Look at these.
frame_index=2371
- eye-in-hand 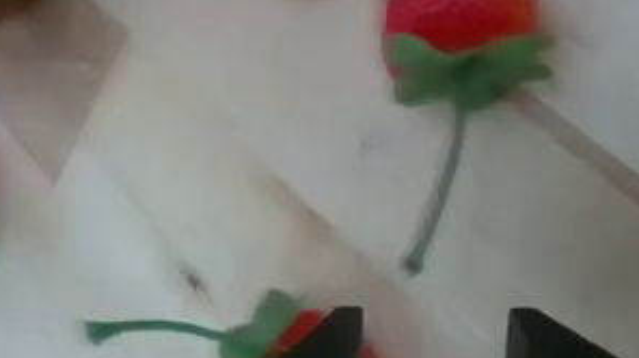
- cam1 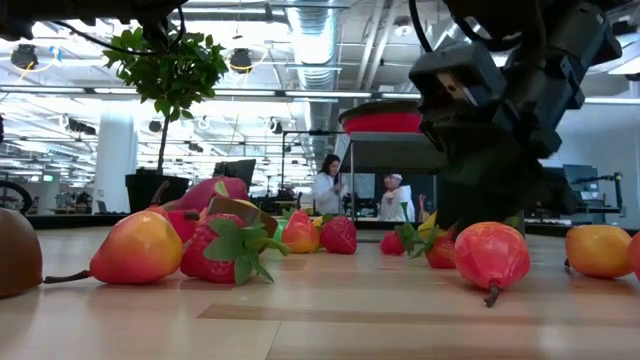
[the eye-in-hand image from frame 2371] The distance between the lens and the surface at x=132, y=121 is 16.9 cm.
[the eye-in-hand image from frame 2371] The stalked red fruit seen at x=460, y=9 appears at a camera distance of 10.7 cm.
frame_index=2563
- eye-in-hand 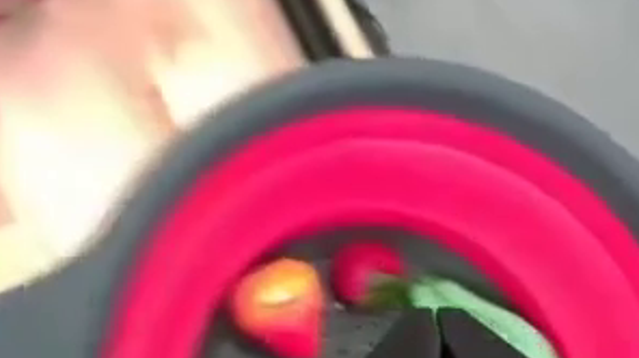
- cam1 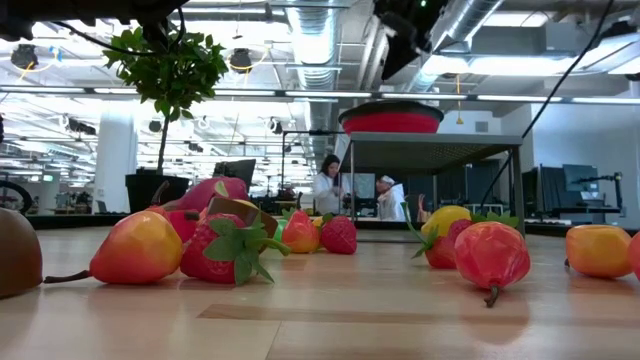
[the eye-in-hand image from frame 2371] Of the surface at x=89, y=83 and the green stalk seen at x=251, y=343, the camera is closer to the green stalk seen at x=251, y=343.
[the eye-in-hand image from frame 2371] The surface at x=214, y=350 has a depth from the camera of 15.6 cm.
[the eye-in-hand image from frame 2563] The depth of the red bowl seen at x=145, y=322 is 18.9 cm.
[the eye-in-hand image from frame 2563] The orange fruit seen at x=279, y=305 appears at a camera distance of 22.9 cm.
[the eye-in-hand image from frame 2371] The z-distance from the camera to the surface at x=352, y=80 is 13.6 cm.
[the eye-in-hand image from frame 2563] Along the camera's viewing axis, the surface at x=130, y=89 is 42.5 cm out.
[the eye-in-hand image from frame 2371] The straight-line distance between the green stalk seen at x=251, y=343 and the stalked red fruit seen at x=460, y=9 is 7.2 cm.
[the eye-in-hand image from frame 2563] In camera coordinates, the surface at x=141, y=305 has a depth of 18.6 cm.
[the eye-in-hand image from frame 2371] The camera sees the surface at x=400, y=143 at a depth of 13.1 cm.
